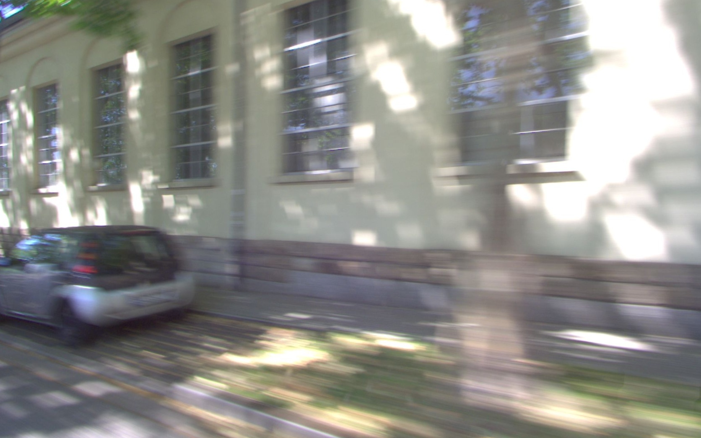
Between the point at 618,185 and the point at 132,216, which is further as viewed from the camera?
the point at 132,216

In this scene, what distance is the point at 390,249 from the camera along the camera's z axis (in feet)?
22.3

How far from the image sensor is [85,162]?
39.7 ft

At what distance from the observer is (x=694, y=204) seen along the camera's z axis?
15.9ft

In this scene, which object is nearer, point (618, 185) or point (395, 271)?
point (618, 185)

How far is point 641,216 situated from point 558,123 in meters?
1.74

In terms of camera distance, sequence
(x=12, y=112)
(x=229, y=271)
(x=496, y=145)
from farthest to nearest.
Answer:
(x=12, y=112) → (x=229, y=271) → (x=496, y=145)

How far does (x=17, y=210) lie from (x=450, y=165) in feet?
50.5

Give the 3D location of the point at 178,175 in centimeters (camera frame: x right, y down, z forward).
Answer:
(-436, -105, 1046)

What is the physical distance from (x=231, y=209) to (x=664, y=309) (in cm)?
754

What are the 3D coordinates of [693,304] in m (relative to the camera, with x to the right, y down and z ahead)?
(4.00, 0.95, 4.79)

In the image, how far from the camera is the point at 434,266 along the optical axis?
21.0ft

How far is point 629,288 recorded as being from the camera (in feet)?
16.7

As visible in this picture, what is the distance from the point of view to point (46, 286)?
17.8 feet

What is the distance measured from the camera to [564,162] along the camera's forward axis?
5.78 meters

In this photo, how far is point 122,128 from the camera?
12094mm

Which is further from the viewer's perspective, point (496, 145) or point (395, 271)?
point (395, 271)

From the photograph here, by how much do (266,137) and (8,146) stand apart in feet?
43.0

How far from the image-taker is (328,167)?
27.1 feet

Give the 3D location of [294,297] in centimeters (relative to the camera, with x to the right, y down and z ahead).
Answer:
(-103, 140, 763)

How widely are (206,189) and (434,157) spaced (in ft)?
17.7

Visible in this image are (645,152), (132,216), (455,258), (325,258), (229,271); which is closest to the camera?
(645,152)

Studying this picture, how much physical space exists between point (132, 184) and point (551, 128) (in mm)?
9773
